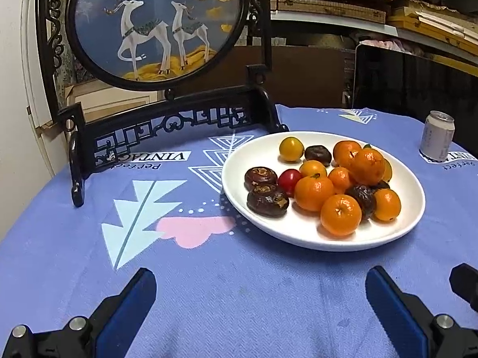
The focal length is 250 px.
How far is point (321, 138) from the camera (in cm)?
39.8
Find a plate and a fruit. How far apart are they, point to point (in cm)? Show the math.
Plate: pixel (408, 225), depth ≈ 21.5 cm
Fruit: pixel (326, 182), depth ≈ 26.4 cm
Offset across the image ≈ 8.6 cm
Depth offset = 26.4 − 21.5 = 4.9 cm
Total distance = √(offset across the image² + depth offset²) = √(8.6² + 4.9²) = 9.9 cm
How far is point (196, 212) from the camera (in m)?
0.29
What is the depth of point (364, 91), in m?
1.00
